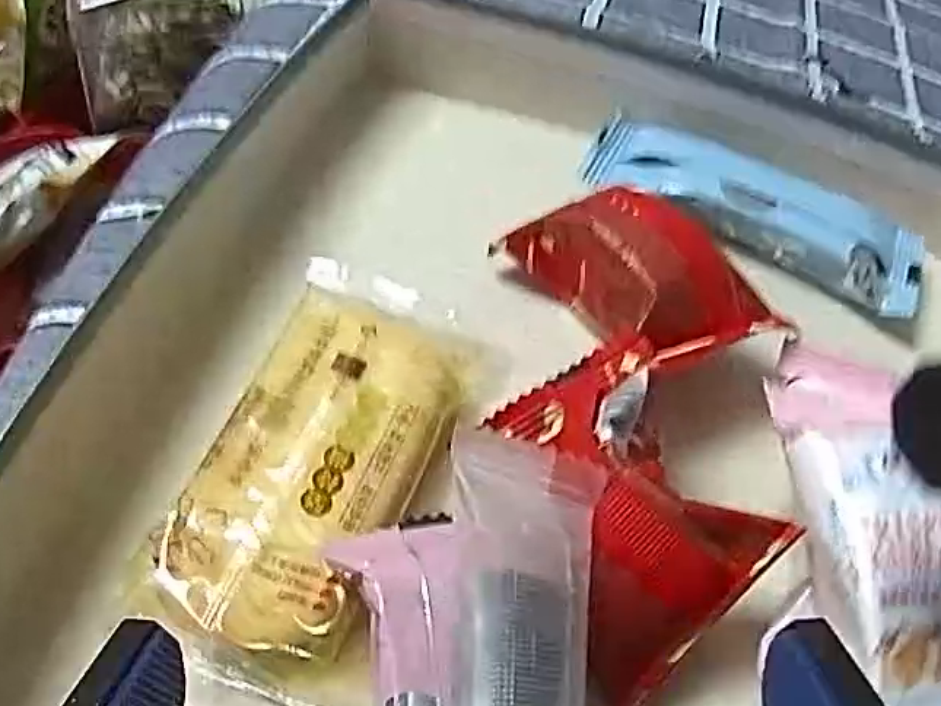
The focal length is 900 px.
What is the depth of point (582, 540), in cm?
14.3
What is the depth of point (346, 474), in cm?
16.3
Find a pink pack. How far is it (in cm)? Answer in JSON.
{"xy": [918, 576], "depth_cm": 14.1}
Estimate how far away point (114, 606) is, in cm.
15.6
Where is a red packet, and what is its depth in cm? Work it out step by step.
Pixel: (619, 254)
Opposite edges: (595, 331), (701, 225)
Size in pixels = √((701 - 595)² + (331 - 225)²) = 150 px
Real size ≈ 3.3 cm
Distance from the camera = focal length · real size / size in pixels = 900 · 3.3 / 150 = 19.8 cm
